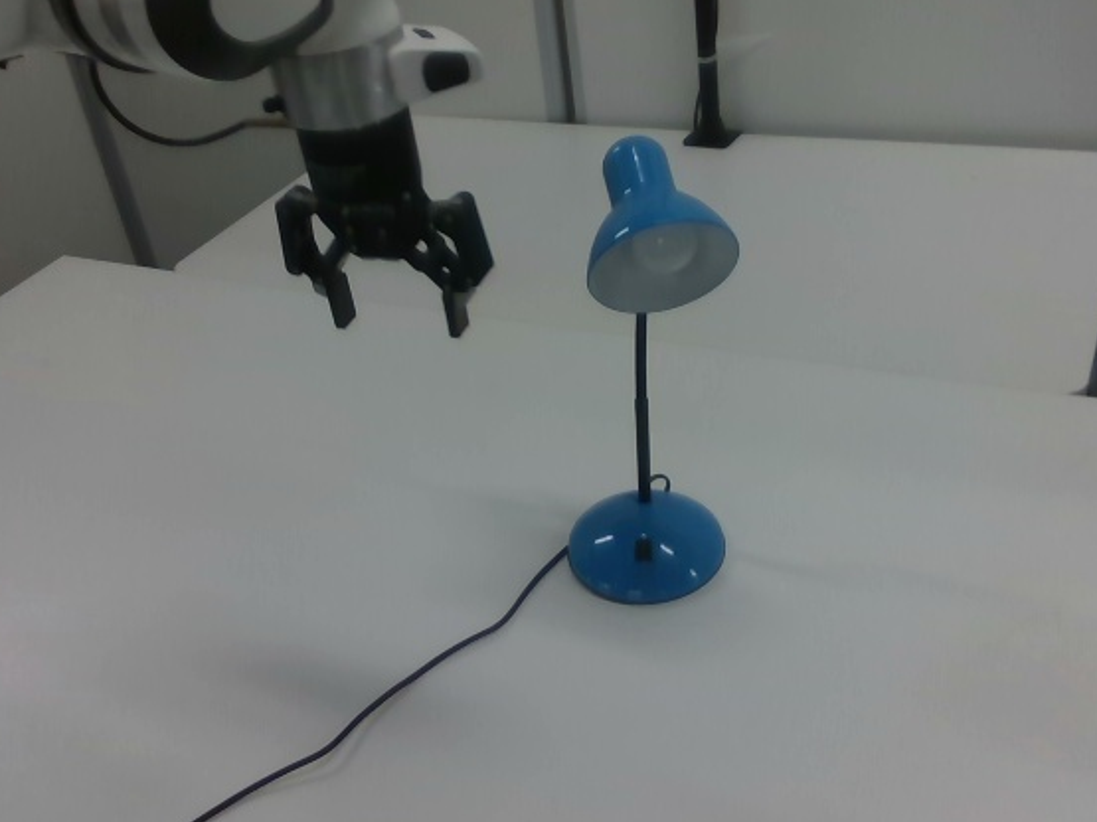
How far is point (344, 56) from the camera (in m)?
0.714
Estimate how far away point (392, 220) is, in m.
0.803
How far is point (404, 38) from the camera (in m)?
0.747
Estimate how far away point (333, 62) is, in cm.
71.4
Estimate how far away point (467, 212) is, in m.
0.795
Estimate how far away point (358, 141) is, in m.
0.750
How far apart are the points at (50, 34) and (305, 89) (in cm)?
14.6
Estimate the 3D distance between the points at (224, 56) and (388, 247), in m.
0.205
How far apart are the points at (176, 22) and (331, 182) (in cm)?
16.7
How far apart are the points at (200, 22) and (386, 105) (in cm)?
14.3
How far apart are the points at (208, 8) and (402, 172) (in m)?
0.183
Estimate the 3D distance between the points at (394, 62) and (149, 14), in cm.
15.9
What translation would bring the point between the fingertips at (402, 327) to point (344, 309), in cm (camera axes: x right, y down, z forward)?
-4.2, -1.3, 0.6
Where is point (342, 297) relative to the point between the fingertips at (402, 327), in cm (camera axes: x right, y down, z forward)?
-4.3, -2.2, 0.2
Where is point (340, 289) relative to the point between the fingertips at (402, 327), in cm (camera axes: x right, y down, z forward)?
-4.4, -2.7, -0.2
